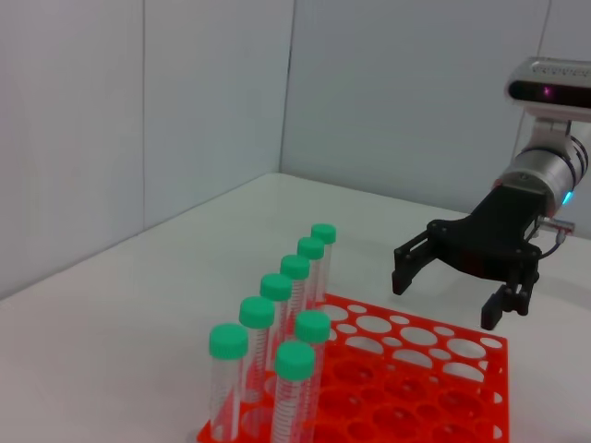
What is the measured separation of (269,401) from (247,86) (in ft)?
2.016

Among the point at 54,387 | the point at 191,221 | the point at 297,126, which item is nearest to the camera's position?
the point at 54,387

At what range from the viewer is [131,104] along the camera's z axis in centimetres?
63.8

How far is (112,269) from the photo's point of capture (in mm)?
611

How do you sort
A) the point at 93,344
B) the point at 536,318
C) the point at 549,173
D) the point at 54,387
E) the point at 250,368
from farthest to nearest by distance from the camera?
the point at 536,318 > the point at 549,173 > the point at 93,344 > the point at 54,387 > the point at 250,368

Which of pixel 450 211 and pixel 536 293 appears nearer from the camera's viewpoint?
pixel 536 293

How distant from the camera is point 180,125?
73.6 centimetres

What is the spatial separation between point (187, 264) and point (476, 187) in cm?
52.2

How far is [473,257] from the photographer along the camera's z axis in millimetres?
483

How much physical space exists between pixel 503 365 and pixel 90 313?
360 millimetres

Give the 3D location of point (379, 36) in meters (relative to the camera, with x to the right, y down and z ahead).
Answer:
(0.146, -0.305, 0.917)

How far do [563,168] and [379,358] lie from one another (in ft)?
0.937

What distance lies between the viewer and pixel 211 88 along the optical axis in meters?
0.779

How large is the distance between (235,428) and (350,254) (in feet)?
1.373

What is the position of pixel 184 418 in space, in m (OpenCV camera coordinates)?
(-0.076, 0.141, 0.410)

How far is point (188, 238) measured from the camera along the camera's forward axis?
2.332 feet

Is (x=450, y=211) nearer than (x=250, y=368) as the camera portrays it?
No

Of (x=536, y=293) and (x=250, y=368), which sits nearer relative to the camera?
(x=250, y=368)

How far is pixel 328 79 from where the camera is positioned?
0.971 m

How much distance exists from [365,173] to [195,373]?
613 millimetres

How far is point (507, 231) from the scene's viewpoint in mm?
494

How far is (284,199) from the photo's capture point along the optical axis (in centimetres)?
89.1

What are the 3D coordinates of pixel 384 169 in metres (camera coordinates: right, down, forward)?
(0.166, -0.096, 0.980)
